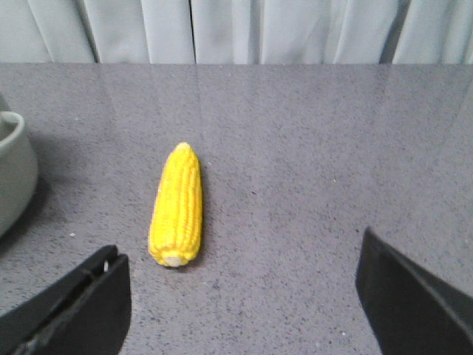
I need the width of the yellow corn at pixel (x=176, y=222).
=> 0.049 metres
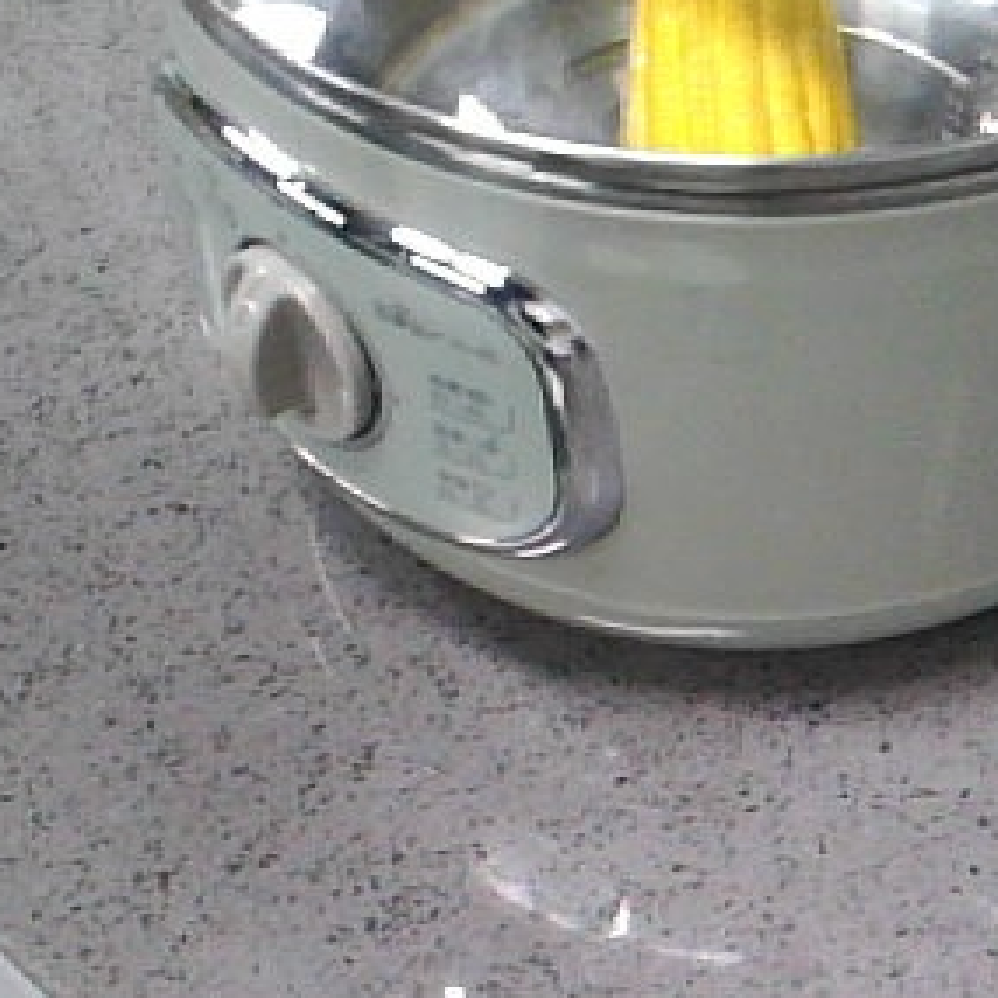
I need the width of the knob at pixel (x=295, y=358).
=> 0.038 metres
